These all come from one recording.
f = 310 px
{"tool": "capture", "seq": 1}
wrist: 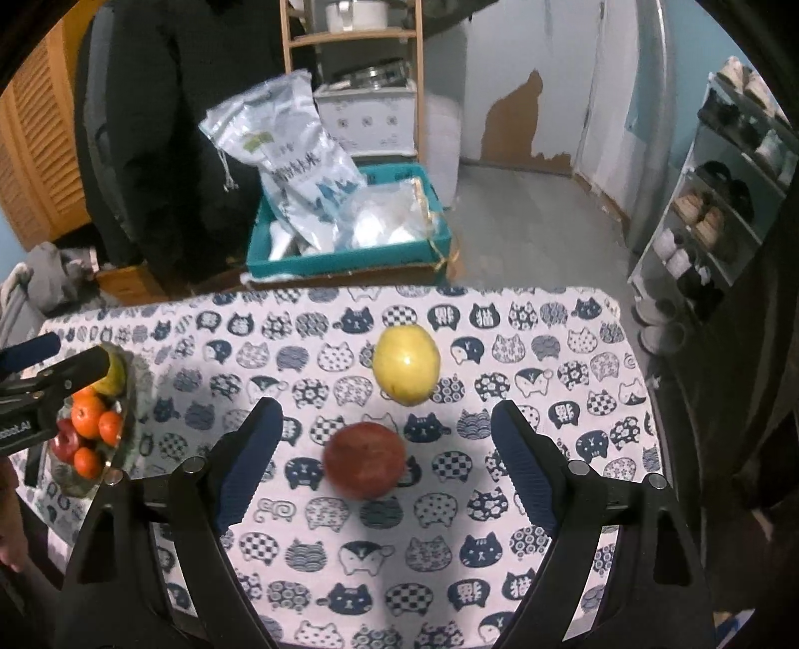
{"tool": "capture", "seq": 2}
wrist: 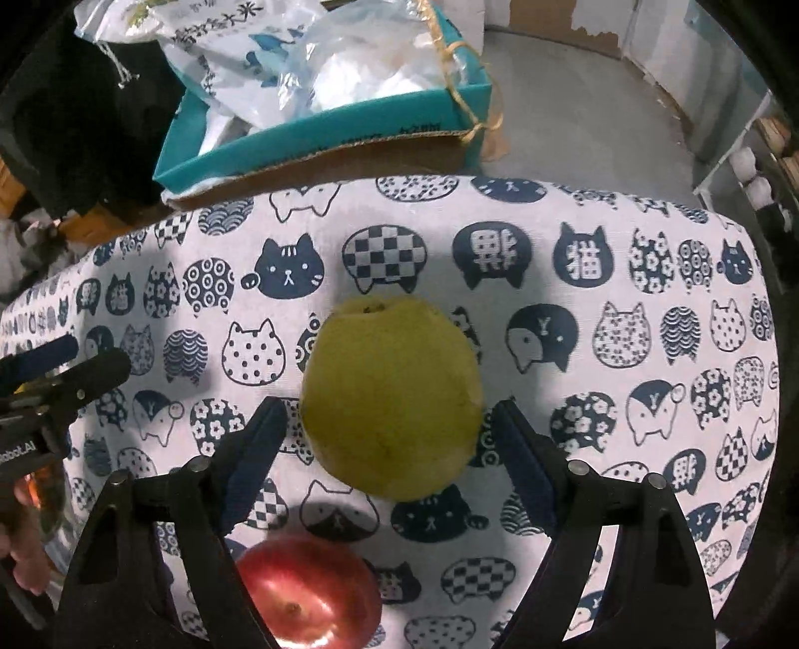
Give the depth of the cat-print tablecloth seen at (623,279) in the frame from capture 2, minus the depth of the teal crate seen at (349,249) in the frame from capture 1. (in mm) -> -379 mm.
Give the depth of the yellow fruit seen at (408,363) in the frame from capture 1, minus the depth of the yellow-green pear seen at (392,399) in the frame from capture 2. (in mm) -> 200 mm.
